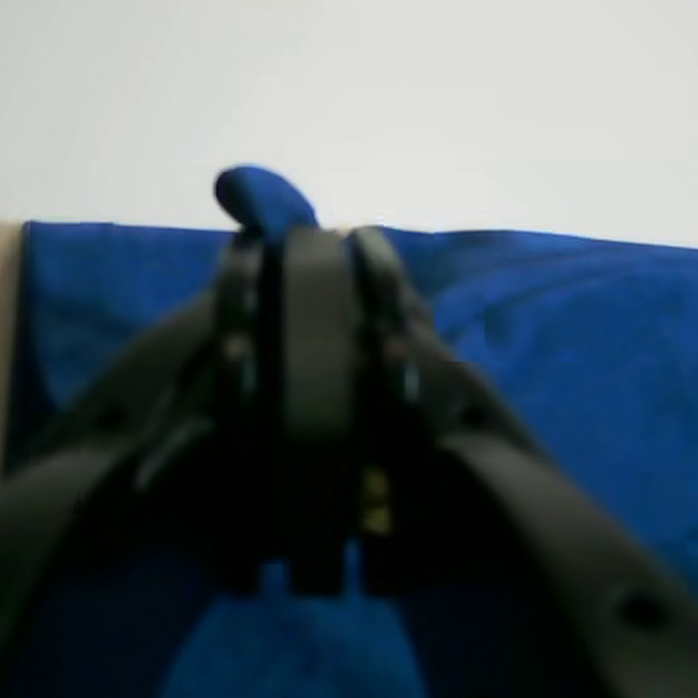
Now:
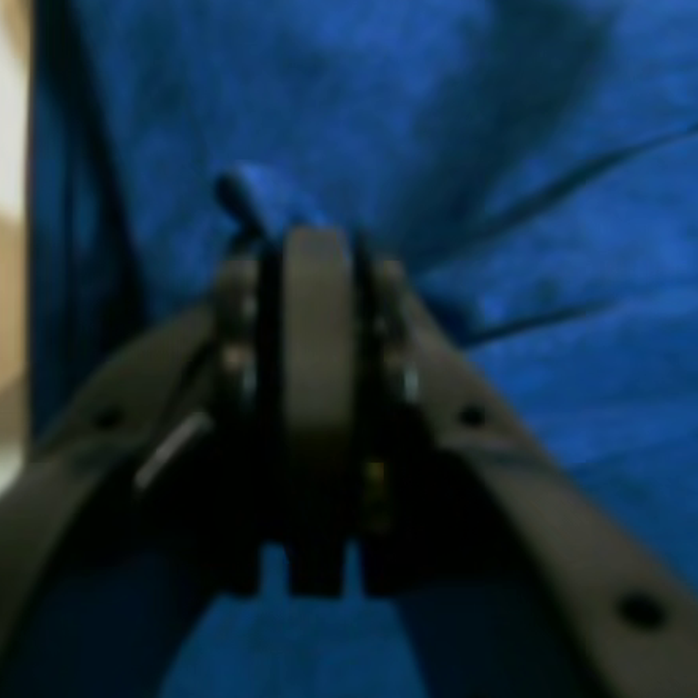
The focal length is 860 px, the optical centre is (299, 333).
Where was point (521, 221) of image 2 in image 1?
hidden
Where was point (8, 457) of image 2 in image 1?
out of view
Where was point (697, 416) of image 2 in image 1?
out of view
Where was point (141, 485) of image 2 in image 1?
on the gripper
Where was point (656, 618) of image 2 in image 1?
on the gripper
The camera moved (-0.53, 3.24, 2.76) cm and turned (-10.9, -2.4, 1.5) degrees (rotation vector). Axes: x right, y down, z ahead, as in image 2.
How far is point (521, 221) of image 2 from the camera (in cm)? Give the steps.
Match in image 1: hidden, so can't triangulate
Depth ~ 15.9 cm
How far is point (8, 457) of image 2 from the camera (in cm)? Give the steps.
Match in image 1: out of view, so can't triangulate
Depth ~ 16.0 cm
